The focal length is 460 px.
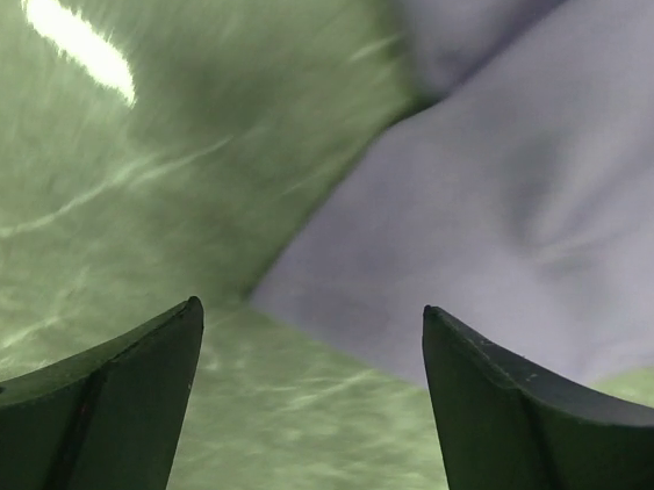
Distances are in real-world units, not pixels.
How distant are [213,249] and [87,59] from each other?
73 mm

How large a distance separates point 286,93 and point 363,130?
0.029m

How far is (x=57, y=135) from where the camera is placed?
144 millimetres

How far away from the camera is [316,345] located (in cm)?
20.5

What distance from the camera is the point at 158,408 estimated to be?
4.37 inches

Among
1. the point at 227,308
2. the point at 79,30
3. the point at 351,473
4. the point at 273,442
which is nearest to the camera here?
the point at 79,30

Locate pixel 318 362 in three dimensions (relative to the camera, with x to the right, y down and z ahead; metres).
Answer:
(-0.004, 0.055, 0.211)

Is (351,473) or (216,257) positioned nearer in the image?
(216,257)

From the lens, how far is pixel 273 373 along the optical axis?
0.686ft

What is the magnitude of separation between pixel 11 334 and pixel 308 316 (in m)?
0.118

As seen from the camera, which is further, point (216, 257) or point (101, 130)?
point (216, 257)

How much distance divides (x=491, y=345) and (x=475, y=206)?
0.289 ft

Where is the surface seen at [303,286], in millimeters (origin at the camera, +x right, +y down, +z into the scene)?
(-10, 17, 188)

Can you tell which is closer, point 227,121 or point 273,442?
point 227,121

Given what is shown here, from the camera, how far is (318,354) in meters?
0.208

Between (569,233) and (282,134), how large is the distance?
5.19 inches

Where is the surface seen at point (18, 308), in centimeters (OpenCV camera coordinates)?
(-11.8, 2.4, 17.2)

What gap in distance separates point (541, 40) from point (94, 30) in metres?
0.141

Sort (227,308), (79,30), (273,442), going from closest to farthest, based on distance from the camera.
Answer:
1. (79,30)
2. (227,308)
3. (273,442)

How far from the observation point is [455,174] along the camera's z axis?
6.83 inches

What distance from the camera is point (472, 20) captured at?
0.147 m

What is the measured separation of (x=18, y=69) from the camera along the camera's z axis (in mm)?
134

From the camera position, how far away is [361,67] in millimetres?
149
